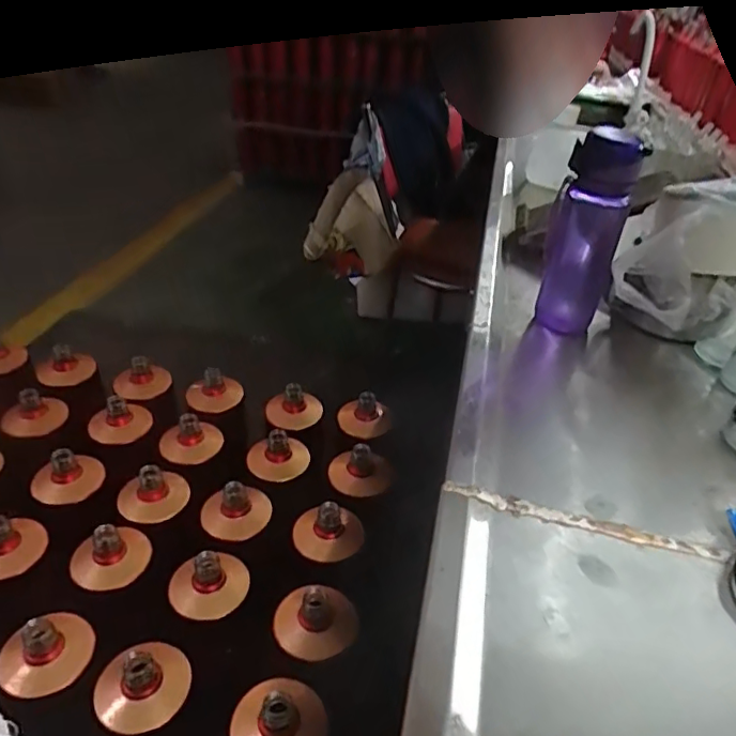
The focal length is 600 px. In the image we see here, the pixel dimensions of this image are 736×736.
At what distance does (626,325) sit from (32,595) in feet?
2.696

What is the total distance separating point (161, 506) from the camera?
703 millimetres

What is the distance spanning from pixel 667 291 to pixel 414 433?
13.21 inches

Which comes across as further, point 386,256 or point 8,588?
point 386,256

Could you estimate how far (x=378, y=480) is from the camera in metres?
0.754

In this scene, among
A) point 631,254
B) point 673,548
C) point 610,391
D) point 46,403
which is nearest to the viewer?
point 673,548

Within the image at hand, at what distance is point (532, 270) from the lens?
93.7 centimetres

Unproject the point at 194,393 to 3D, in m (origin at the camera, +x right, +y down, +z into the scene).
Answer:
(-0.249, 0.036, 0.865)

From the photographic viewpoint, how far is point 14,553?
2.107 ft

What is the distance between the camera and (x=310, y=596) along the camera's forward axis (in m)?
0.584

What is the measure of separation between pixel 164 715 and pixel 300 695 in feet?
0.390

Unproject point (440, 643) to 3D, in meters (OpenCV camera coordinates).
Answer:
(0.046, 0.177, 0.389)

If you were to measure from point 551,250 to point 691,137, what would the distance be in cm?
88.4

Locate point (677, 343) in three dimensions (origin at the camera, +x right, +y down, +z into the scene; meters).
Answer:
(0.410, -0.032, 0.799)

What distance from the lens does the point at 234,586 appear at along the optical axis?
2.032 ft

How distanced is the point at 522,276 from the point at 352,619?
54.5 centimetres

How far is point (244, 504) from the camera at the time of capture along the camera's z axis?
69.1cm

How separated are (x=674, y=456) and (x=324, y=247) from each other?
0.995 m

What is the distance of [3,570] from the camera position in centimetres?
62.6

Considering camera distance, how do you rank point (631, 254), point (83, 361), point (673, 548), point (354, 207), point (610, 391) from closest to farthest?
1. point (673, 548)
2. point (610, 391)
3. point (631, 254)
4. point (83, 361)
5. point (354, 207)

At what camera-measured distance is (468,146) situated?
1751mm

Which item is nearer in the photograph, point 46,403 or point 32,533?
point 32,533

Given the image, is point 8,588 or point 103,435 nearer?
point 8,588
